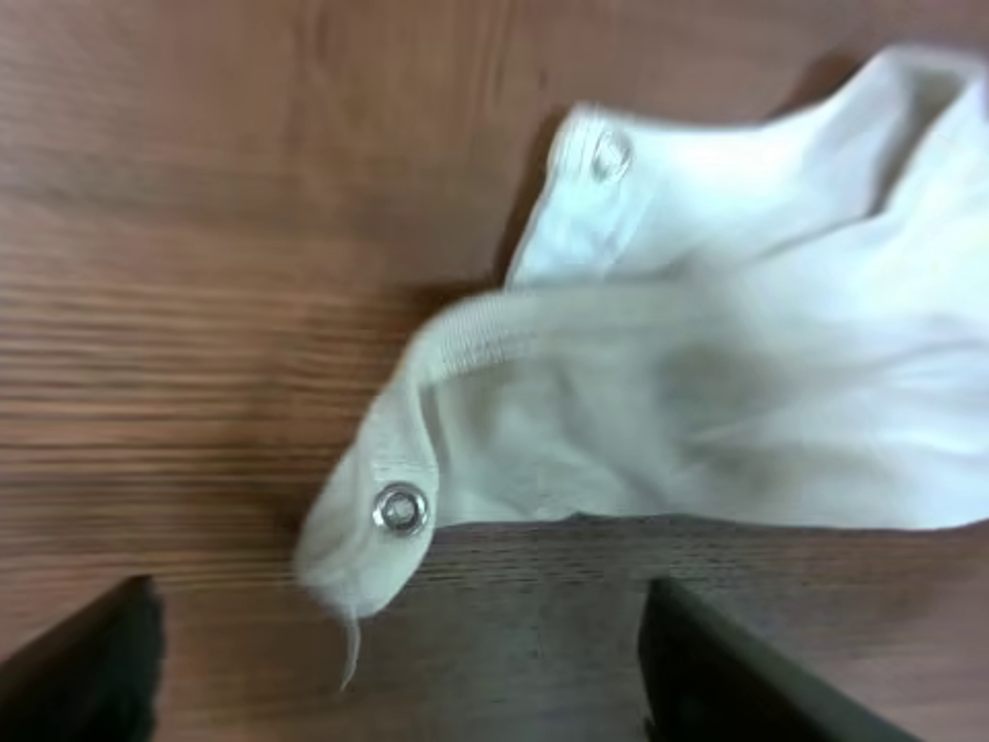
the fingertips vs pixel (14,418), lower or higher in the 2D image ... Lower.
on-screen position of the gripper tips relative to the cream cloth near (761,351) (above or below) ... Below.
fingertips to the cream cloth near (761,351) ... Right 9.0 centimeters, up 0.3 centimeters and forward 8.4 centimeters.
